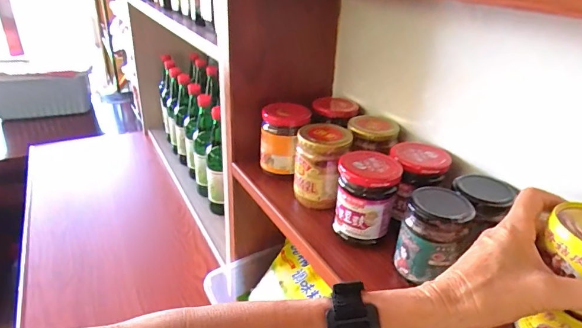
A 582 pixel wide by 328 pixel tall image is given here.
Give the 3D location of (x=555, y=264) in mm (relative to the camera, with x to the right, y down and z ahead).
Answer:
(187, 71, 279)

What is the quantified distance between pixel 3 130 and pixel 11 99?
0.122 m

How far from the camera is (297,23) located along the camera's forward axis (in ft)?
1.679

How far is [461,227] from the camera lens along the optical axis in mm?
341

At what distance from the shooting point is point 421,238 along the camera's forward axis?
35.5cm

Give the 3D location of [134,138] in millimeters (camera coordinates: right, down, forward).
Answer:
(-502, -81, 1271)

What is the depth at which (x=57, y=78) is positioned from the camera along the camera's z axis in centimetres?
128.1

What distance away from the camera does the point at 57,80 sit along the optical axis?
1292 millimetres

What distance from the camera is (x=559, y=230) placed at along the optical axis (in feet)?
0.942

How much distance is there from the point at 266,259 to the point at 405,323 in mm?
435

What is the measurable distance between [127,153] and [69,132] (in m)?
0.311

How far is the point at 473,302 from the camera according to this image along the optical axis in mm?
261

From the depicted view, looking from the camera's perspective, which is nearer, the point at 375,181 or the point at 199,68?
the point at 375,181

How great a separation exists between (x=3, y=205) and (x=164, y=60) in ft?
2.075

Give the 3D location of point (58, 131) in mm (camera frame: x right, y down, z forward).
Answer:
(-816, -114, 1393)

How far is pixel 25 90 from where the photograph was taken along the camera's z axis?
1.321m

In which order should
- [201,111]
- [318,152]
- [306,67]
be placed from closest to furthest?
1. [318,152]
2. [306,67]
3. [201,111]

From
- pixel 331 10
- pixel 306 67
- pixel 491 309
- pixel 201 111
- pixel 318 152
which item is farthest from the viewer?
pixel 201 111

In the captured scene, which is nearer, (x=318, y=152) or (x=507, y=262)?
(x=507, y=262)

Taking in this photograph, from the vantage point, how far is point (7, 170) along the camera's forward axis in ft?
3.815

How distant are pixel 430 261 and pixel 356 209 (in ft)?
0.287

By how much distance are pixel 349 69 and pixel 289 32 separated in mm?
102

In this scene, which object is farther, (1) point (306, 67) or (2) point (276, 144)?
(1) point (306, 67)
